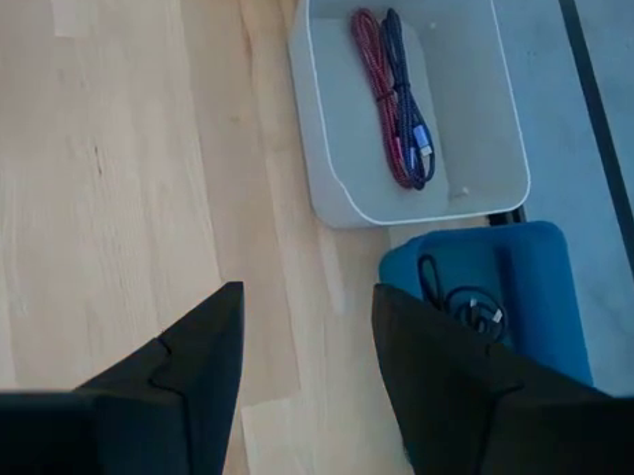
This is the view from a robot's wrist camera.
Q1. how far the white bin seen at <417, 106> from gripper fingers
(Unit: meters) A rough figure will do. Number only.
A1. 0.32

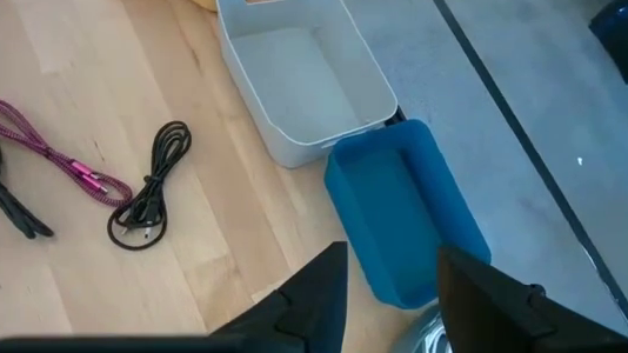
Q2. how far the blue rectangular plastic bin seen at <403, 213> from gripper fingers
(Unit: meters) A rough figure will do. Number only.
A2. 0.36

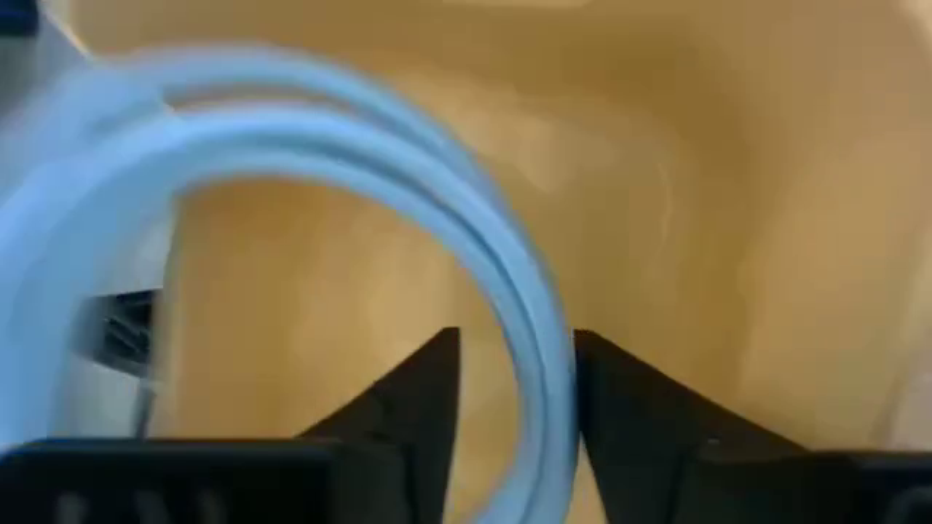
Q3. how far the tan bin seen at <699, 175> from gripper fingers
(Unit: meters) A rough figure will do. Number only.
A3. 0.07

